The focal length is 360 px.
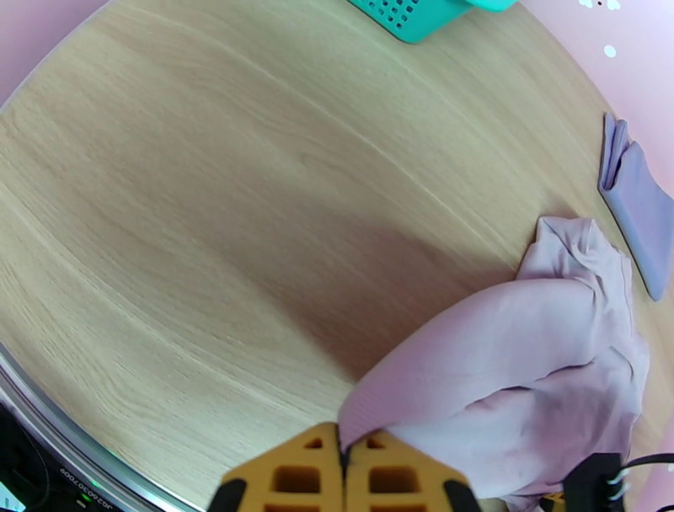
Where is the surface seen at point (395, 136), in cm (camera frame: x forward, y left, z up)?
(24.9, -4.1, 9.4)

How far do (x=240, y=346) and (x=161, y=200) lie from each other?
10.1cm

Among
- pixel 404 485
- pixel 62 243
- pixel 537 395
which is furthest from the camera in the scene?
pixel 537 395

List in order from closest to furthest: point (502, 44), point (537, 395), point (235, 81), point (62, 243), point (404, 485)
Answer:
1. point (404, 485)
2. point (62, 243)
3. point (235, 81)
4. point (537, 395)
5. point (502, 44)

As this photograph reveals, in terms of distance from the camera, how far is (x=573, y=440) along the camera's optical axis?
0.266 m

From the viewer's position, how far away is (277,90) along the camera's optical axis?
0.737 ft

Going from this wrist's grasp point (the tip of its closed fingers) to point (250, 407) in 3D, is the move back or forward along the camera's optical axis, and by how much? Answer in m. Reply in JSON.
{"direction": "forward", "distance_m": 0.104}

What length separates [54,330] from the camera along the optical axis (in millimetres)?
159

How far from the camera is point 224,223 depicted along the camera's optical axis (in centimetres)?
20.3

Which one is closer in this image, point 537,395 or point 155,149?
point 155,149

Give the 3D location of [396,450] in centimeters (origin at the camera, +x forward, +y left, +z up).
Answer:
(7.3, -1.3, -4.3)

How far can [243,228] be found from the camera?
20.7 centimetres

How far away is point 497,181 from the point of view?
27.7 cm

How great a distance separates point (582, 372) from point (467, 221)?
0.197 m

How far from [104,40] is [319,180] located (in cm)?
22.1

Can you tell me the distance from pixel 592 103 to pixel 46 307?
66.6 centimetres

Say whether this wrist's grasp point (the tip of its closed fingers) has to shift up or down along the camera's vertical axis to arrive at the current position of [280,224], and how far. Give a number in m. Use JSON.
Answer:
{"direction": "up", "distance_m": 0.072}

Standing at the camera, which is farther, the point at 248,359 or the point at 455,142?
the point at 455,142

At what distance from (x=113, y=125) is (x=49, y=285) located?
0.370 ft

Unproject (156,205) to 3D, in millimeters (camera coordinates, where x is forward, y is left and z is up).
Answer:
(191, 112, 35)

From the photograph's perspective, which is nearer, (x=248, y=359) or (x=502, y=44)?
(x=248, y=359)

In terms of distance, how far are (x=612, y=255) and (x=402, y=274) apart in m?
0.263

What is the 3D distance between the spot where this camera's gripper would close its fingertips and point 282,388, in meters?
0.120

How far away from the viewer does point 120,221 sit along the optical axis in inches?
7.18

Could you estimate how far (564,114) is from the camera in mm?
338

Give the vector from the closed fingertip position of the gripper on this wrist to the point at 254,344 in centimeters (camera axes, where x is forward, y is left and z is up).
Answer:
(11.0, 5.3, 0.1)

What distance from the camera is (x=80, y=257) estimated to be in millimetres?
171
